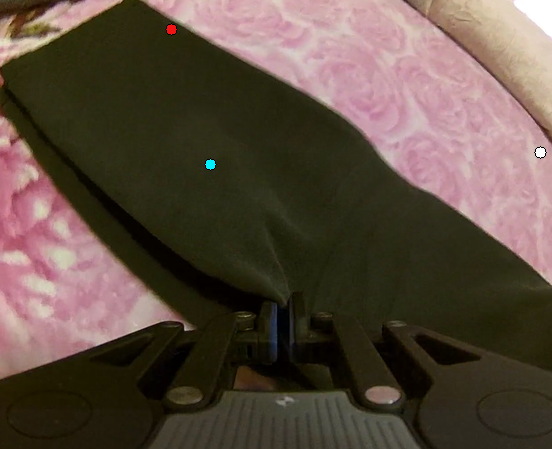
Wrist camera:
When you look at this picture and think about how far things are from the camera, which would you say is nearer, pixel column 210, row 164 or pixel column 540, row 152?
Pixel column 210, row 164
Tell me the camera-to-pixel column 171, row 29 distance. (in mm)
About 221 mm
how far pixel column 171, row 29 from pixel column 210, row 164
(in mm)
About 131 mm
